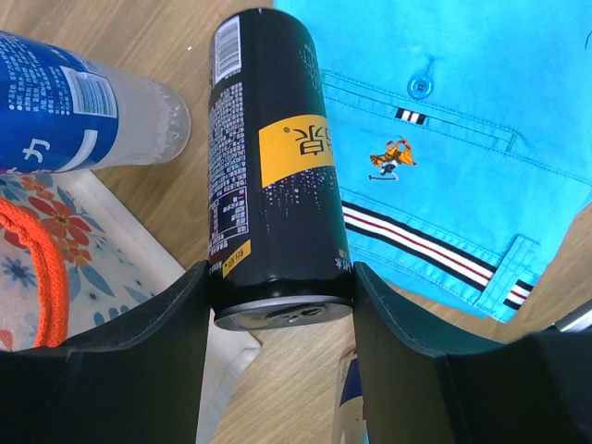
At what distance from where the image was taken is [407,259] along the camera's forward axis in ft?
0.860

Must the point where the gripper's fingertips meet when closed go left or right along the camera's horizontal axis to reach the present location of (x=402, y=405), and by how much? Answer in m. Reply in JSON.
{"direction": "right", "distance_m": 0.027}

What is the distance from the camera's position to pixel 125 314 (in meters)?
0.094

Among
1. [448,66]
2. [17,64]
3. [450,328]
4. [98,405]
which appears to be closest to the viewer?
[98,405]

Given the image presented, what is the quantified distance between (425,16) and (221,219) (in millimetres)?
189

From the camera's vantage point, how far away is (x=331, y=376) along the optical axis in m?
0.318

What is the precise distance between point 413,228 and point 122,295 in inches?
8.29

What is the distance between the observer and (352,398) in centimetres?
24.7

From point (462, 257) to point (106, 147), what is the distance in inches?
9.09

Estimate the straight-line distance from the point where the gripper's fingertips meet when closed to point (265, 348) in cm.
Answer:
19.7

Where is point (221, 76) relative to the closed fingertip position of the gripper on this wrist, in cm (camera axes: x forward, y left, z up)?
(1.6, 2.9, 8.7)

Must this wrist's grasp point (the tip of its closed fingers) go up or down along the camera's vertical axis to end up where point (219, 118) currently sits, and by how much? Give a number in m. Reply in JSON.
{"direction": "up", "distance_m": 0.065}

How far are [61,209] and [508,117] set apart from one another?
316mm

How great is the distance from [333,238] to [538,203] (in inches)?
6.57

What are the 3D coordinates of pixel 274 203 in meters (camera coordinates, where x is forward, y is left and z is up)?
(0.133, 0.009, 0.007)

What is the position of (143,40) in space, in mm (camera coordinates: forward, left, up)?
(285, 122, 145)

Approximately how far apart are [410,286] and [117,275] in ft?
0.719

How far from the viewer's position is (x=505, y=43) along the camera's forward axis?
0.218m

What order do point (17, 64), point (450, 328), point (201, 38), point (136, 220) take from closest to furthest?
point (450, 328), point (17, 64), point (201, 38), point (136, 220)

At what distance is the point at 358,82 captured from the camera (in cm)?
24.2

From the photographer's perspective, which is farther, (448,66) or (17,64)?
(448,66)

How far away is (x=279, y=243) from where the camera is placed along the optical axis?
0.127 metres

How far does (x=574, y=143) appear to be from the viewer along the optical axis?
218 mm

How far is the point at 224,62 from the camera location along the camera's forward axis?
0.546ft

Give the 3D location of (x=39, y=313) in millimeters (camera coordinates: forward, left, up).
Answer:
(193, 140, -48)

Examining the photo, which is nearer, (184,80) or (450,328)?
(450,328)

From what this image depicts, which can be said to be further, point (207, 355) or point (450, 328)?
point (207, 355)
